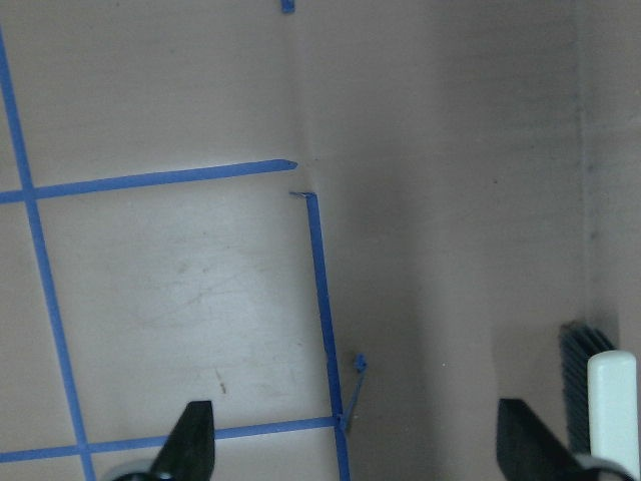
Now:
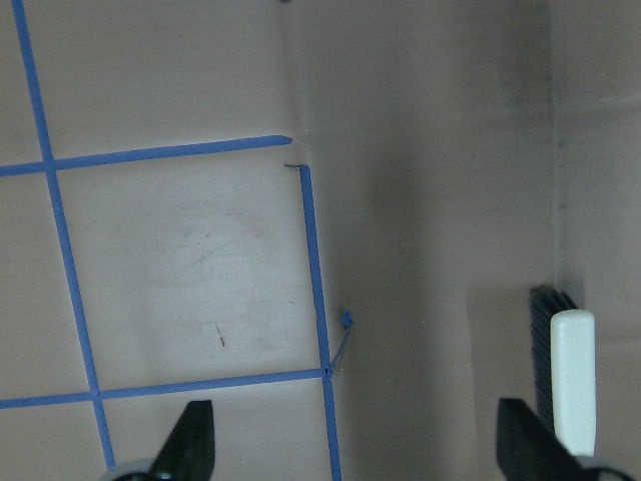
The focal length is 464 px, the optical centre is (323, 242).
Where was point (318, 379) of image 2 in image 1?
[330, 428]
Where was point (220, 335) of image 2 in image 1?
[221, 381]
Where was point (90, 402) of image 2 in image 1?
[77, 456]
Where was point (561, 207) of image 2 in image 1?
[592, 236]
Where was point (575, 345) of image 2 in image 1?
[615, 390]
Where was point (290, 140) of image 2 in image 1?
[295, 165]
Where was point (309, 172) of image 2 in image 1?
[317, 200]
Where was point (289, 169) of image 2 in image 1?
[295, 197]
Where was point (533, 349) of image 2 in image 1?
[564, 391]
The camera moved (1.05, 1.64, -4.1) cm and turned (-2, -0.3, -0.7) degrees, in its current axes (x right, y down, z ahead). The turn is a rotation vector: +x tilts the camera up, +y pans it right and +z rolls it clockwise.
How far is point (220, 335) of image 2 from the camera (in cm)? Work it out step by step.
In image 1: (221, 381)
Lens distortion: small
Corrected for the turn = (221, 381) rotated by (2, 0.3, 0.7) degrees = (223, 362)
Shift in y = 362 - 335 = 27 px
Pixels from centre = 362 - 242 = 120 px
Depth = (focal length * move down - pixels from centre * move ahead) / shift = (464 * 1.64 - 120 * (-4.1)) / 27 = (760.96 - (-492)) / 27 = 1252.96 / 27 = 46.4 cm
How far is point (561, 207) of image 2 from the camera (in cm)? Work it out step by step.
In image 1: (592, 236)
Lens distortion: small
Corrected for the turn = (592, 236) rotated by (2, 0.3, 0.7) degrees = (596, 223)
Shift in x = 596 - 561 = 35 px
Pixels from centre = 596 - 323 = 273 px
Depth = (focal length * move right - pixels from centre * move ahead) / shift = (464 * 1.05 - 273 * (-4.1)) / 35 = (487.2 - (-1119.3)) / 35 = 1606.5 / 35 = 45.9 cm
